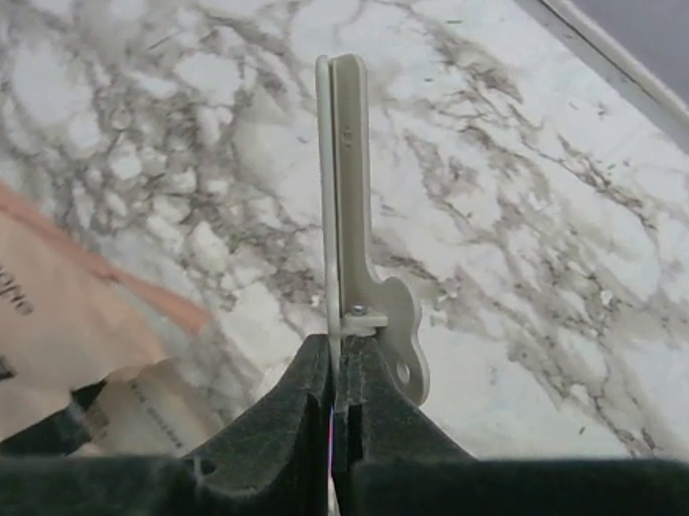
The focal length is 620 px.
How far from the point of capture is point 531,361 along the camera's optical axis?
0.410 m

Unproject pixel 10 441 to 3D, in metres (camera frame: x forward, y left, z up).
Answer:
(0.228, 0.122, -0.067)

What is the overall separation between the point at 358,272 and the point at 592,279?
0.327 meters

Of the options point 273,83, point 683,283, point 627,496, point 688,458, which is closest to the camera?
point 627,496

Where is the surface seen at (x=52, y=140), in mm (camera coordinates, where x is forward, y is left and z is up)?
(460, 214, 86)

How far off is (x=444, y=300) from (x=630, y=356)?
0.133 metres

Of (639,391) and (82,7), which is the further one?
(82,7)

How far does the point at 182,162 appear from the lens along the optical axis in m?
0.457

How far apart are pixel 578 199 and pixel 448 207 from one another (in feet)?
0.330

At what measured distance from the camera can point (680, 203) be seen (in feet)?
1.512

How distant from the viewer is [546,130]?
0.480 m

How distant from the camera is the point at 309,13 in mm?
514

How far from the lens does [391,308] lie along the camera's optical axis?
6.22 inches

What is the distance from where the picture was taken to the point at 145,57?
0.491 metres

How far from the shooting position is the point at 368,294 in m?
0.158

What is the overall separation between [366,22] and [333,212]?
0.401 m

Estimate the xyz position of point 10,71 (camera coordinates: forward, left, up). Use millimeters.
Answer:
(482, 255, 143)

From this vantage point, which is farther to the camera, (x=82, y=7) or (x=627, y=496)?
(x=82, y=7)

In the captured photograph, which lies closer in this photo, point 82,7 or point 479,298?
point 479,298

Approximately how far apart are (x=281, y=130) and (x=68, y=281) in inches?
8.61

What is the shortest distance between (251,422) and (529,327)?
1.172ft

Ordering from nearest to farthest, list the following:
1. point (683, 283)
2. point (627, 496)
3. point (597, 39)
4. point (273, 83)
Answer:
point (627, 496), point (683, 283), point (273, 83), point (597, 39)

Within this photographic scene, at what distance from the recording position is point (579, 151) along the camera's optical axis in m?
0.474
